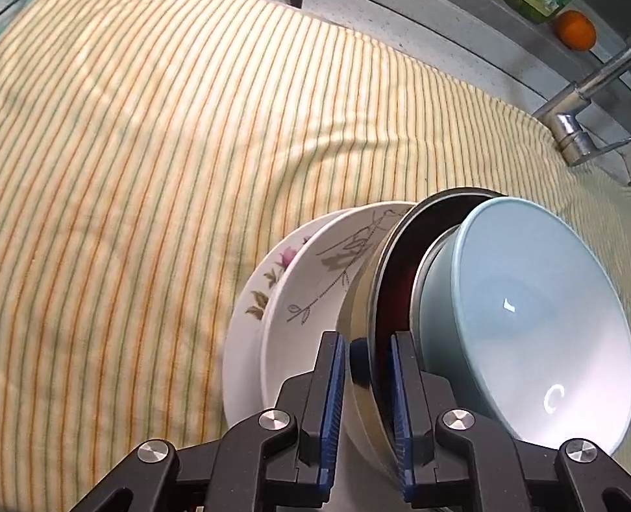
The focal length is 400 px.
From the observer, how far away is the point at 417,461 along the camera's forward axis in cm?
7.3

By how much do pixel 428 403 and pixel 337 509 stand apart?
0.280ft

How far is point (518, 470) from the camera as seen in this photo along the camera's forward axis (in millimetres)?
60

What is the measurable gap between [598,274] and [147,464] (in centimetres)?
18.4

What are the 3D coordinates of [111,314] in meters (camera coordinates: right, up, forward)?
(-0.106, -0.030, 0.187)

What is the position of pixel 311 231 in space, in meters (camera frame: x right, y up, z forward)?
(-0.002, 0.013, 0.214)

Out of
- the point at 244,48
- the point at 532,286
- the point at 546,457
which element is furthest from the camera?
the point at 244,48

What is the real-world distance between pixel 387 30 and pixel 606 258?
382mm

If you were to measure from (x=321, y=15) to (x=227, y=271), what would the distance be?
0.330 metres

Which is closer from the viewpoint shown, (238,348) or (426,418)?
(426,418)

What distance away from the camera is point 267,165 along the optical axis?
244 mm

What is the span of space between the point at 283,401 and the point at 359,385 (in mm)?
35

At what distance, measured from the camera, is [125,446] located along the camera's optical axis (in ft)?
0.545

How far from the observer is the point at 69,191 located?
19.7cm

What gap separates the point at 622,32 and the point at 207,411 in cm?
91.3

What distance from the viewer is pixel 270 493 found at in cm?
6.9

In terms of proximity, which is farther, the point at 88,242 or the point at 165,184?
the point at 165,184

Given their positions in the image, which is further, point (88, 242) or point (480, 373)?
point (88, 242)

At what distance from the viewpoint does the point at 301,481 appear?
6.9 cm

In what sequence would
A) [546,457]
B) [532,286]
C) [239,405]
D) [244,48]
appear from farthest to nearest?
1. [244,48]
2. [239,405]
3. [532,286]
4. [546,457]

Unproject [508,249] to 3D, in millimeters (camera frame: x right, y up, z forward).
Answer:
(74, 2, 140)

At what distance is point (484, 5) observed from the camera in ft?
1.395

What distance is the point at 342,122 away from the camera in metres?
0.282
